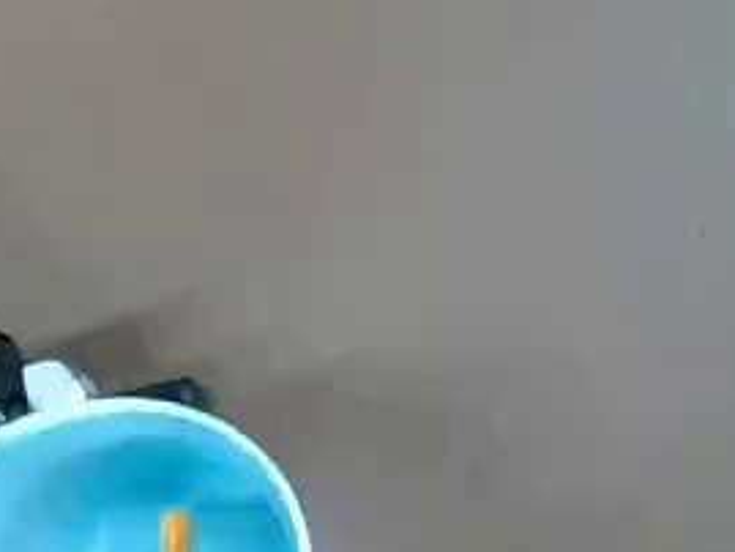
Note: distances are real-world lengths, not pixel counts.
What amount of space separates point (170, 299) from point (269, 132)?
0.053 metres

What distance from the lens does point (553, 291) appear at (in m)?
0.277

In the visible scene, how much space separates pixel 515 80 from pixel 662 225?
53mm

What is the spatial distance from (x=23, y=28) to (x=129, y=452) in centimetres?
14.5

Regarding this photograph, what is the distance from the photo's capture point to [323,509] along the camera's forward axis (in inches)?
10.71

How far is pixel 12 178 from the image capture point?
0.964 ft

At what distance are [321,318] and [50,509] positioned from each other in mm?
88

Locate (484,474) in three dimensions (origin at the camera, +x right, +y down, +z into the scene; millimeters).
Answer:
(28, 50, 271)

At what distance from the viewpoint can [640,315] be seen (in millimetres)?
275

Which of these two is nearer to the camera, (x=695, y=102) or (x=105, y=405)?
(x=105, y=405)

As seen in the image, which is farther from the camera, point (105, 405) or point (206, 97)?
point (206, 97)

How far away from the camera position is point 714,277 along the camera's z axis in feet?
0.903

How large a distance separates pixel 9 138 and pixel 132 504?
118 mm

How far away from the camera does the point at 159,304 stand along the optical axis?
0.284 meters

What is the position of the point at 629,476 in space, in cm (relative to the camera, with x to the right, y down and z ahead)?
(6.3, 4.9, 26.9)

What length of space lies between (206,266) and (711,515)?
0.460ft

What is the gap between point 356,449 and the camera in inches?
10.79

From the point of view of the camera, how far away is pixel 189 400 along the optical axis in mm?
254

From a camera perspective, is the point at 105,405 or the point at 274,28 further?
the point at 274,28

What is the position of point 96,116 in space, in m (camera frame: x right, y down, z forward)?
(-0.077, -0.046, 0.295)

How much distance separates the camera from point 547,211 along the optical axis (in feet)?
0.922
